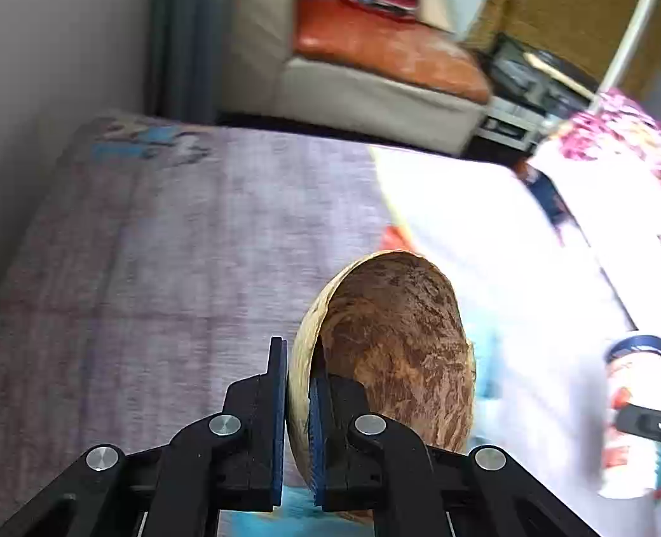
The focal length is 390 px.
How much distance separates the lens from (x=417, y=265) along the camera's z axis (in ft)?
0.483

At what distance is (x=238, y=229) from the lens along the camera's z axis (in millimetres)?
308

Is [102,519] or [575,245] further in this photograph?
[575,245]

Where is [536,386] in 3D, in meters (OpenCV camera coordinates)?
(0.184, 0.104, 0.301)

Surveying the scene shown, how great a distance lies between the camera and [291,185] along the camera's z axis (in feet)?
1.161

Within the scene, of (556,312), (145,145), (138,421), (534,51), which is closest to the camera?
(138,421)

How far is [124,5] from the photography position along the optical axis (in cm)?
55.4

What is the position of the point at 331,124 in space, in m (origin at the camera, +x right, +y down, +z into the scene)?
(0.008, -0.419, 1.090)

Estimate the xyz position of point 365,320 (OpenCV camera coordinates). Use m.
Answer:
(0.015, 0.022, 0.163)

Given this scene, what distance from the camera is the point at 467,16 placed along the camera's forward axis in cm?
136.3

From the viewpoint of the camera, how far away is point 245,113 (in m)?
1.033

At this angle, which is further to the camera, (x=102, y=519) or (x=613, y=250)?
(x=613, y=250)

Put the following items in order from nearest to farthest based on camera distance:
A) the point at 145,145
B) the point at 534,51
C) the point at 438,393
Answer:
the point at 438,393
the point at 145,145
the point at 534,51

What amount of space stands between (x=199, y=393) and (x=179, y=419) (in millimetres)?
21

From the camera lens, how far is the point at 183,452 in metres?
0.066

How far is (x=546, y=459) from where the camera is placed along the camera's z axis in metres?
0.259

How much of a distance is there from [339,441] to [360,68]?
3.430 ft

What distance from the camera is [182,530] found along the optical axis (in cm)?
4.8

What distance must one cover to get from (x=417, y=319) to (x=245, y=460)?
0.104 meters

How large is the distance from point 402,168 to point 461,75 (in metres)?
0.822

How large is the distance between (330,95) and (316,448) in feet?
3.492

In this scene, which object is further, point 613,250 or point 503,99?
point 503,99

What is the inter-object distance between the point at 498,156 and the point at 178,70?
1.289 meters
